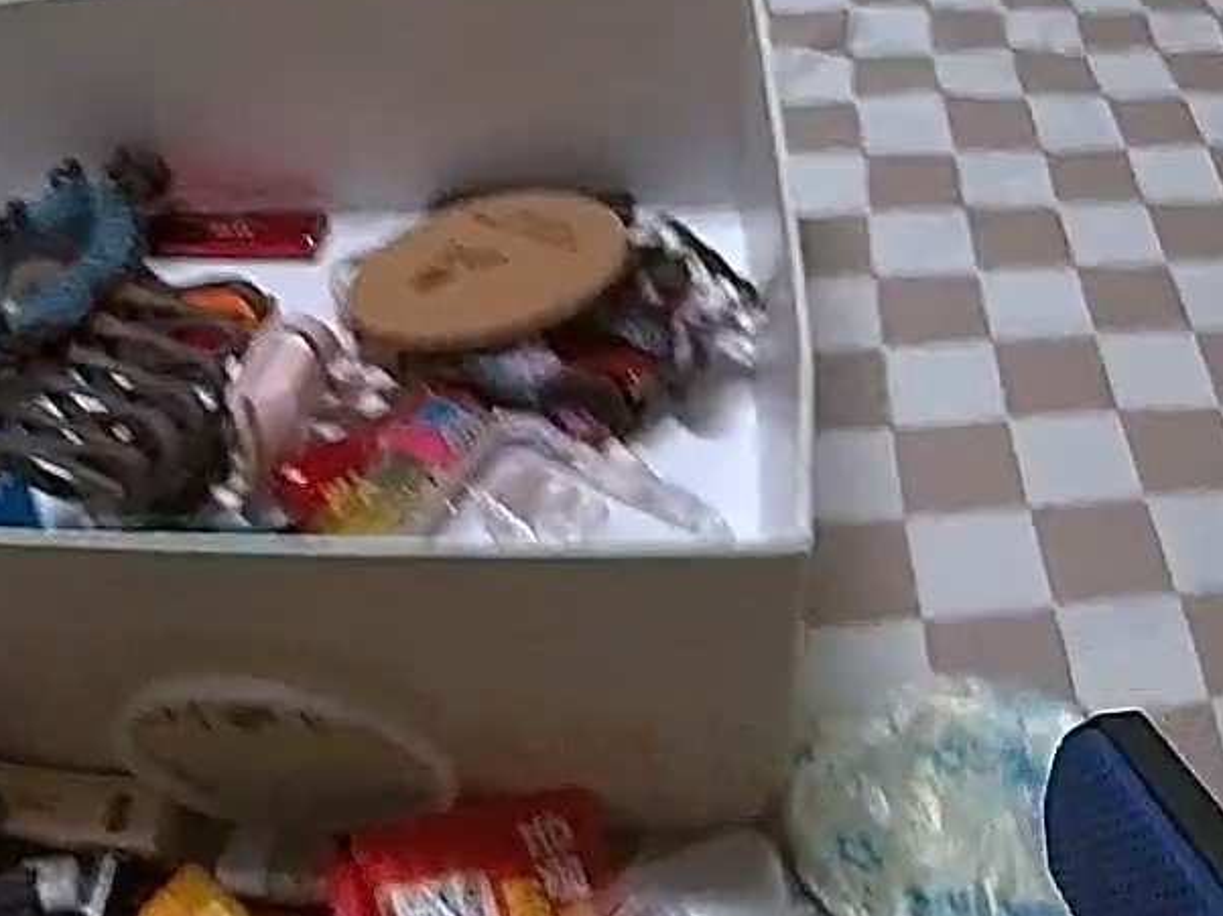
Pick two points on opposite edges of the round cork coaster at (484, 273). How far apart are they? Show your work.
Real span: about 9.7 cm
Opposite edges: (344, 295), (628, 248)
Span in the image = sqrt((628 - 344)^2 + (295 - 248)^2) = 288 px
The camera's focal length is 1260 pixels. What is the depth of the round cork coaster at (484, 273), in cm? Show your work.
Distance from the camera = focal length * real span / span in the image = 1260 * 9.7 / 288 = 42.4 cm
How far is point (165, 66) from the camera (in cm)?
45.6
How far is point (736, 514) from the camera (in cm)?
37.1
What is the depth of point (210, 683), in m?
0.25
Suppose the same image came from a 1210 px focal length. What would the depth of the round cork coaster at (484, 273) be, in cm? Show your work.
Distance from the camera = focal length * real span / span in the image = 1210 * 9.7 / 288 = 40.8 cm
